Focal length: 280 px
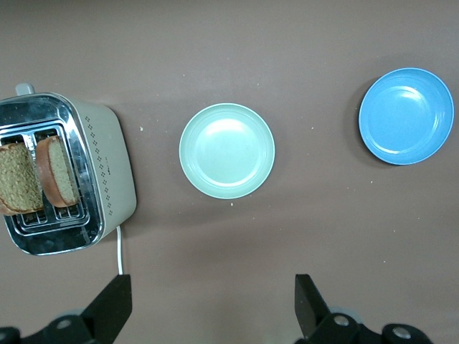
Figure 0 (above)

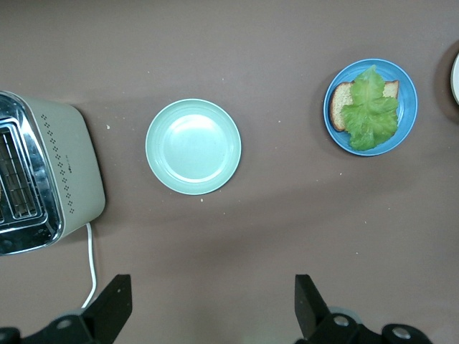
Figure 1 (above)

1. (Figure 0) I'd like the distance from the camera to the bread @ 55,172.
39.1 cm.
